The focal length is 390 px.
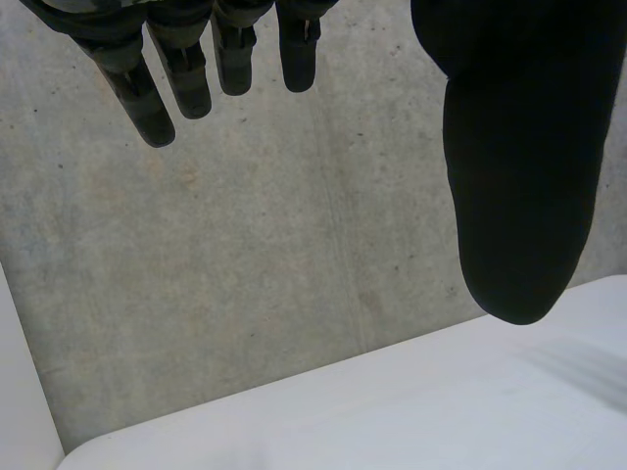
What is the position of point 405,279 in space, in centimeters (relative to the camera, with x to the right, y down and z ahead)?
(18.5, 8.4, 78.4)

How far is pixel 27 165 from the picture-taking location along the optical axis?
2.027ft

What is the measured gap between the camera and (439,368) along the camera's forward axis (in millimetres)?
655

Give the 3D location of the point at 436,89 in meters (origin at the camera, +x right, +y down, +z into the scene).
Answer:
(0.242, -0.296, 0.760)

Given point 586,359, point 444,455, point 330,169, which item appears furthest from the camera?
point 330,169

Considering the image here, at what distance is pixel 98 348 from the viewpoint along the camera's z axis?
66.7cm

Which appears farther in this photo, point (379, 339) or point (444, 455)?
point (379, 339)

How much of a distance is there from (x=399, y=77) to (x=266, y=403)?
65.2cm

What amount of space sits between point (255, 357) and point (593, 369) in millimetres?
549

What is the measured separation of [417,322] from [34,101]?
2.610ft

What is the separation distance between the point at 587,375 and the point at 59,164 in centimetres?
87.4

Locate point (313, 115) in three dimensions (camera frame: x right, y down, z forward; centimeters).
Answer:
(-0.3, -22.8, 71.1)

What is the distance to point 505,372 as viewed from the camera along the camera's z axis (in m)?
0.598

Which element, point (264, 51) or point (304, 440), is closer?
point (304, 440)

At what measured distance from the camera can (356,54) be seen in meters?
0.719

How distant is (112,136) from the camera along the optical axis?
64.1 centimetres

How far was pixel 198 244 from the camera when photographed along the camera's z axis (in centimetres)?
68.8

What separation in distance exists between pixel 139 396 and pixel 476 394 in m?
0.572

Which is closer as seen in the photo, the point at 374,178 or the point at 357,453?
the point at 357,453

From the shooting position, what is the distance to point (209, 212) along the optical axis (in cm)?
68.7

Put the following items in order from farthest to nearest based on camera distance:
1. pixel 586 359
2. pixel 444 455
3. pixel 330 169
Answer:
pixel 330 169 > pixel 586 359 > pixel 444 455

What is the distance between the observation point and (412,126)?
0.756 meters

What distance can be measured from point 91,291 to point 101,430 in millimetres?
253
